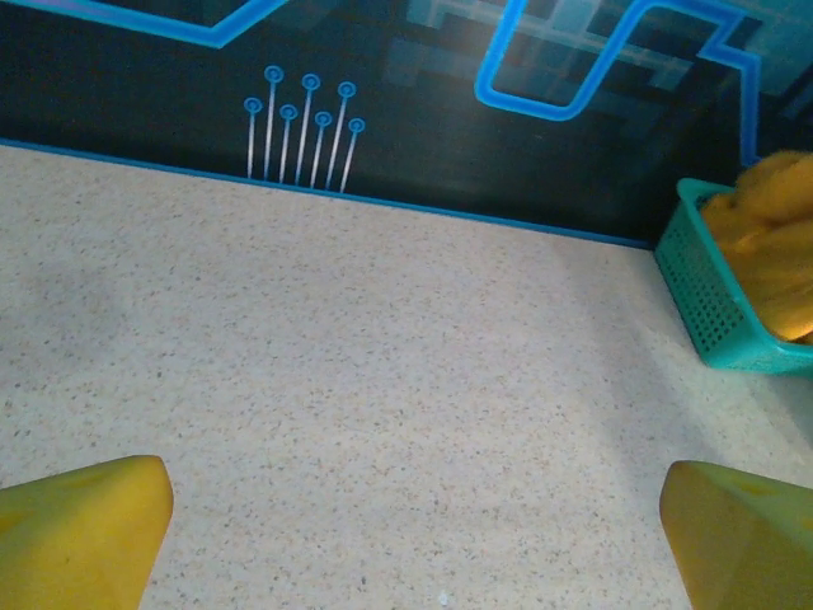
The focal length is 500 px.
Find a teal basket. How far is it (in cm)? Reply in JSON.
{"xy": [729, 337], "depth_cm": 55.5}
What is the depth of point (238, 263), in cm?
49.8
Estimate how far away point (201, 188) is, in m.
0.54
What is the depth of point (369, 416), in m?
0.44
